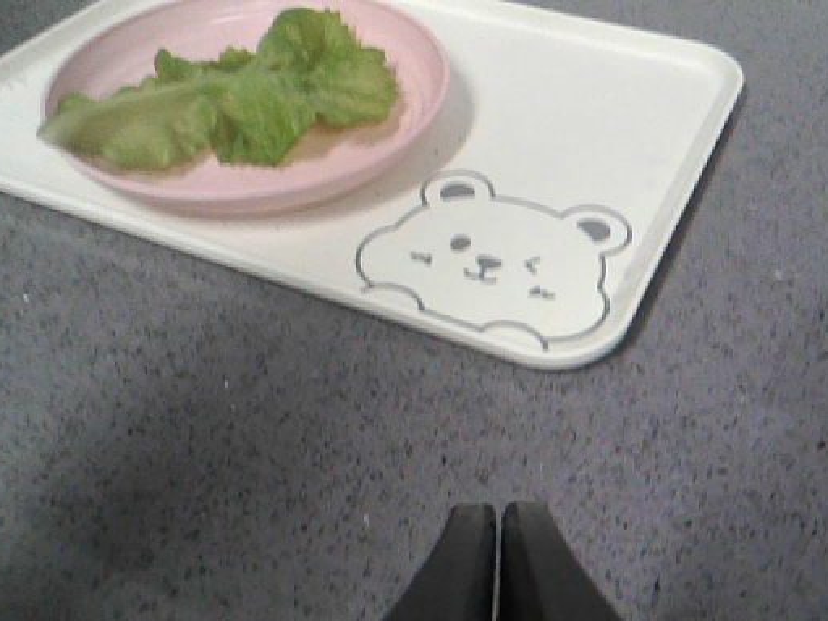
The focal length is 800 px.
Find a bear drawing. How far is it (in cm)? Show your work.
Pixel: (481, 259)
Edges: (384, 226), (602, 285)
Span in pixels = sqrt((602 - 384)^2 + (285 - 226)^2) = 226 px
True span ≈ 10.5 cm
Distance = focal length * true span / span in pixels = 800 * 10.5 / 226 = 37.2 cm
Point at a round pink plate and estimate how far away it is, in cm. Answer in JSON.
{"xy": [330, 162], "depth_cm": 39.4}
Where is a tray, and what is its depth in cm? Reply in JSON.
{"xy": [510, 241], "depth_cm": 36.0}
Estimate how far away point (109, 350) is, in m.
0.32
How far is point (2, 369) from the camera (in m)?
0.31
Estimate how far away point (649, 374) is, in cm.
30.9
